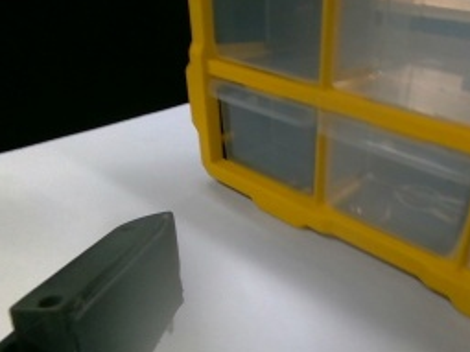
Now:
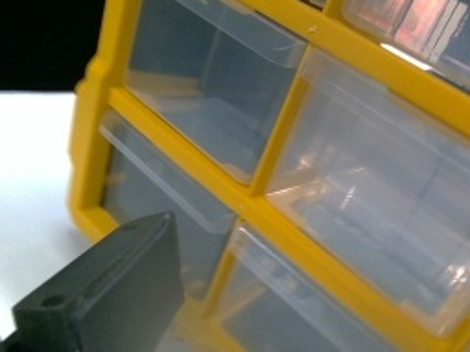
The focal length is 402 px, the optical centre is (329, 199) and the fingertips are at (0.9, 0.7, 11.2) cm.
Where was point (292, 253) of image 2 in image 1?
[363, 114]
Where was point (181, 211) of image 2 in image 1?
[278, 121]
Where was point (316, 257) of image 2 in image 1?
[381, 109]
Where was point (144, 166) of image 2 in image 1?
[246, 105]
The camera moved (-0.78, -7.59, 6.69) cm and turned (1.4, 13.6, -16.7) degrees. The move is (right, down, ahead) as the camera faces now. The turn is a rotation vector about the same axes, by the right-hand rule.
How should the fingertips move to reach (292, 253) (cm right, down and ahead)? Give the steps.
In image 1: (363, 114)
Lens distortion: small
With the camera's turn undone = (363, 114) rotated by (-1.4, -13.6, 16.7) degrees = (290, 123)
Disparity in y = 123 - 253 = -130 px
Pixels from centre = 123 - 199 = -76 px
Depth = (focal length * move down - pixels from centre * move ahead) / disparity = (402 * (-7.59) - (-76) * 6.69) / (-130) = (-3051.18 - (-508.44)) / (-130) = -2542.74 / (-130) = 19.6 cm
Right of the camera = (x - centre x) * depth / focal length = (292 - 329) * 19.6 / 402 = -1.8 cm
Down from the camera = (y - centre y) * depth / focal length = (253 - 199) * 19.6 / 402 = 2.6 cm
Offset = (right, down, depth) - fingertips = (-1.8, 2.6, 19.6) - (0.9, 0.7, 11.2) = (-2.7, 1.9, 8.4) cm
Is that point where the fingertips would close? no
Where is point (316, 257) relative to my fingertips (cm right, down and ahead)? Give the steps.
In image 1: (381, 109)
Lens distortion: small
With the camera's turn undone = (381, 109) rotated by (-1.4, -13.6, 16.7) degrees = (308, 125)
Disparity in y = 125 - 257 = -132 px
Pixels from centre = 125 - 199 = -74 px
Depth = (focal length * move down - pixels from centre * move ahead) / disparity = (402 * (-7.59) - (-74) * 6.69) / (-132) = (-3051.18 - (-495.06)) / (-132) = -2556.12 / (-132) = 19.4 cm
Right of the camera = (x - centre x) * depth / focal length = (316 - 329) * 19.4 / 402 = -0.6 cm
Down from the camera = (y - centre y) * depth / focal length = (257 - 199) * 19.4 / 402 = 2.8 cm
Offset = (right, down, depth) - fingertips = (-0.6, 2.8, 19.4) - (0.9, 0.7, 11.2) = (-1.5, 2.1, 8.2) cm
Is that point where the fingertips would close? no
